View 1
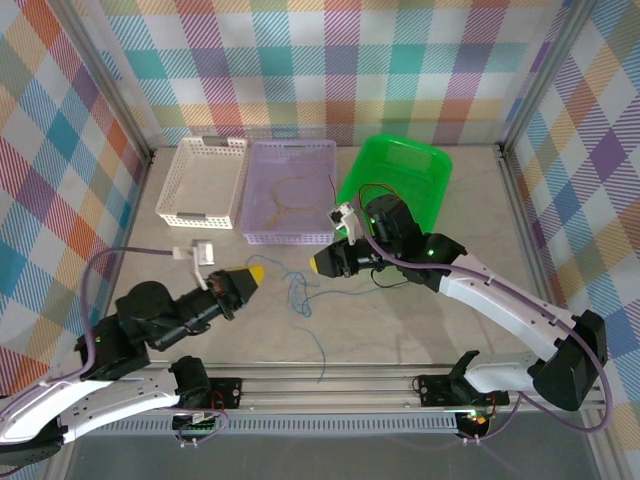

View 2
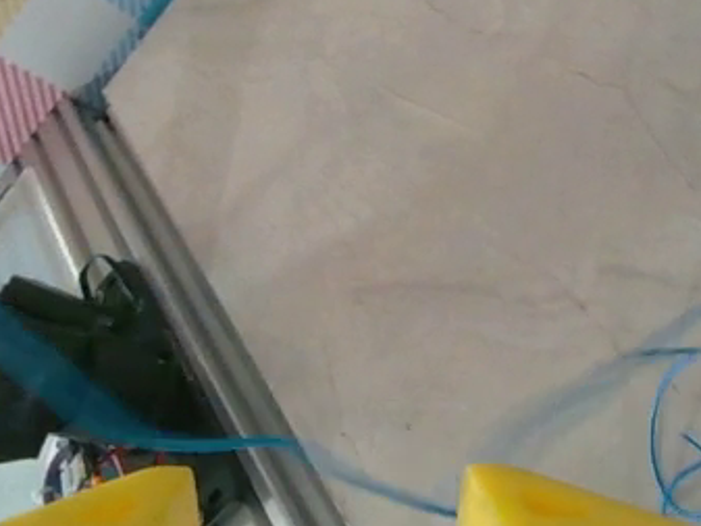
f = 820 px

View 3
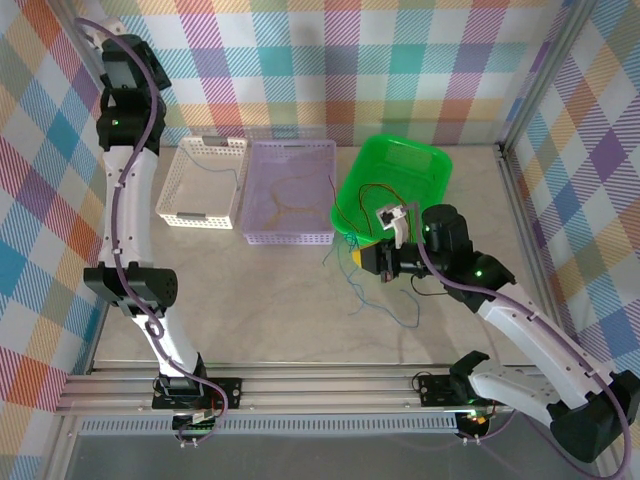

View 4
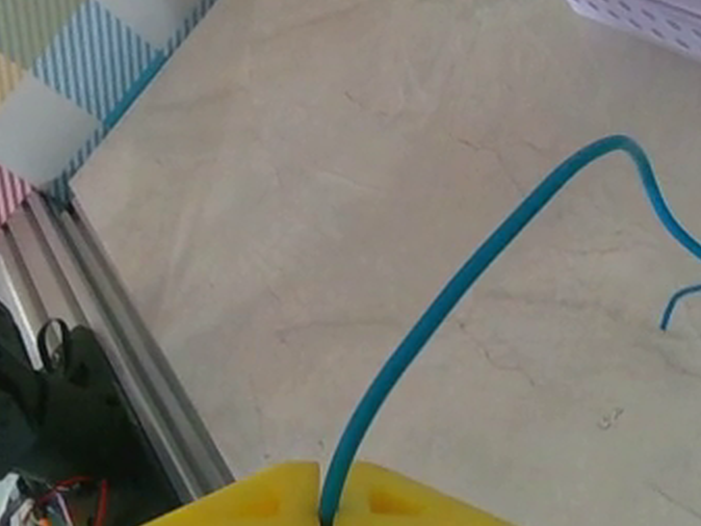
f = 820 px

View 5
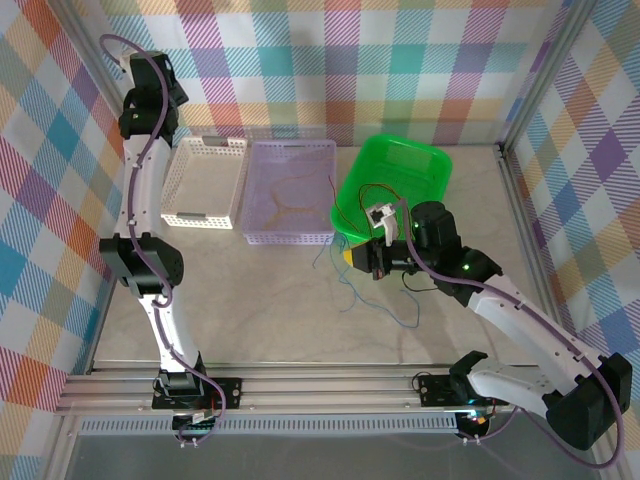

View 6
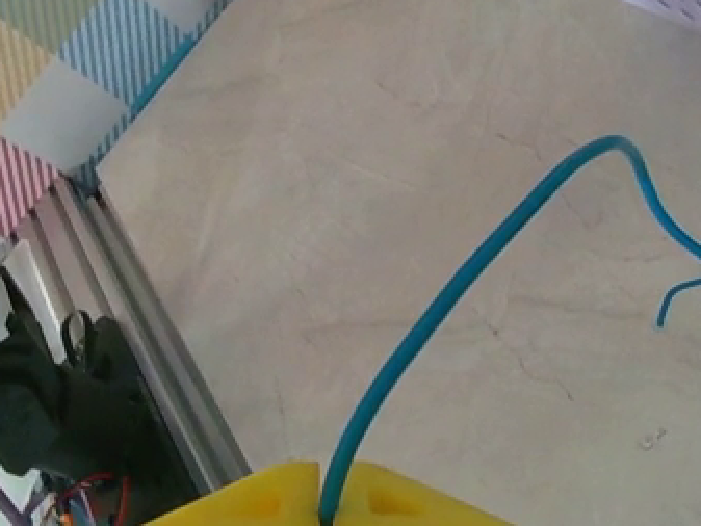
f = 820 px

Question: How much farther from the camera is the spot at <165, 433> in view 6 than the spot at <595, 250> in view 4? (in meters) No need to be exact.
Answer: 0.12

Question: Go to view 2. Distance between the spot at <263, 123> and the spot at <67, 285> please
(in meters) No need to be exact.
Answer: 0.20

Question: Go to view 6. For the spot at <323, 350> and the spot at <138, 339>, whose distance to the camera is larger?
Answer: spot at <138, 339>

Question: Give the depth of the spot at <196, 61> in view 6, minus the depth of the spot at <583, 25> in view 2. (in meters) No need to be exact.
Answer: 0.29

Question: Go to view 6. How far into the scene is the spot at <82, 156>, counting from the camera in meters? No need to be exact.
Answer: 0.76

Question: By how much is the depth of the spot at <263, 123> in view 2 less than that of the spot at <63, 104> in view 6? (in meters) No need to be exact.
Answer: 0.20

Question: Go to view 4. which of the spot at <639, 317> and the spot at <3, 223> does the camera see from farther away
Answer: spot at <3, 223>

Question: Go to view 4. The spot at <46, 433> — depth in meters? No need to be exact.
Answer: 0.48

